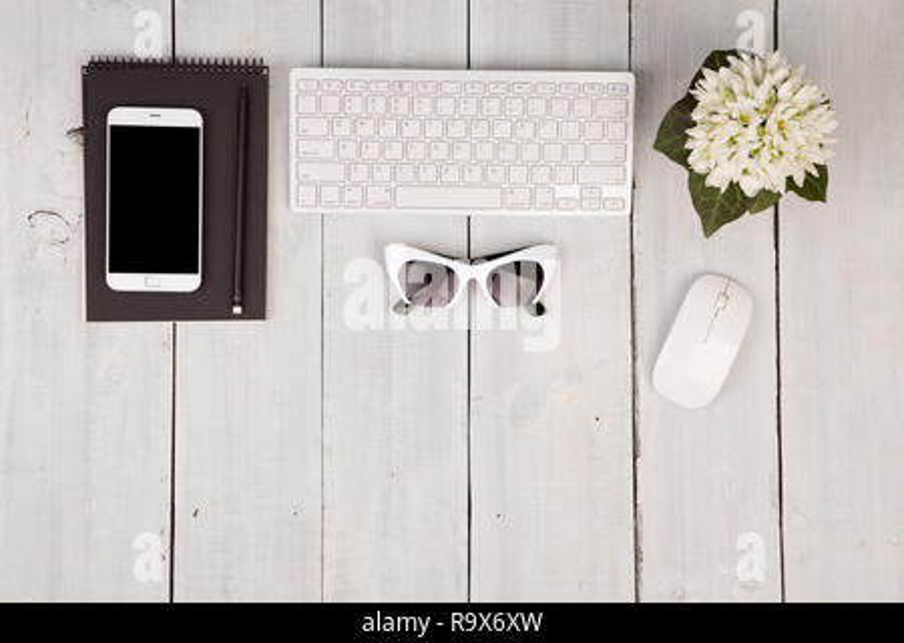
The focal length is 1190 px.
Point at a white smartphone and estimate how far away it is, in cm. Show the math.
Pixel: (153, 199)
Endpoints: (153, 107), (153, 290)
Size in the image = 290 - 107 = 183 px
Actual size ≈ 14.8 cm
Distance = focal length * actual size / size in the image = 1190 * 14.8 / 183 = 96.2 cm
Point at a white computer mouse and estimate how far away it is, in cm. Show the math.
Pixel: (704, 342)
Endpoints: (675, 402), (732, 280)
Size in the image = sqrt((732 - 675)^2 + (402 - 280)^2) = 135 px
Actual size ≈ 11.0 cm
Distance = focal length * actual size / size in the image = 1190 * 11.0 / 135 = 97.0 cm
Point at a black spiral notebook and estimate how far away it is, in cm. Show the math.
Pixel: (215, 181)
Endpoints: (179, 59), (189, 318)
Size in the image = sqrt((189 - 179)^2 + (318 - 59)^2) = 259 px
Actual size ≈ 21.3 cm
Distance = focal length * actual size / size in the image = 1190 * 21.3 / 259 = 97.9 cm
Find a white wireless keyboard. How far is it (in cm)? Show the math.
Pixel: (463, 141)
Endpoints: (290, 137), (631, 145)
Size in the image = sqrt((631 - 290)^2 + (145 - 137)^2) = 341 px
Actual size ≈ 28.1 cm
Distance = focal length * actual size / size in the image = 1190 * 28.1 / 341 = 98.1 cm
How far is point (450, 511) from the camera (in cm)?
98.6
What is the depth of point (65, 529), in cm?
97.9
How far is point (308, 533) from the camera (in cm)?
98.5
